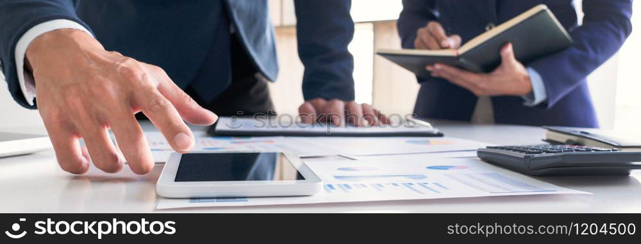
- What does the black leather notebook @ x=490, y=43 measure lengthwise, in centimeters? Just the number.
= 28.5
- Grasp planning: width of the white shirt cuff @ x=25, y=44, in centimeters? Just the number.
= 6.6
- I'd like the real length of the document with bar chart @ x=398, y=183, please. Answer in centimeters. Just the number.
= 30.7
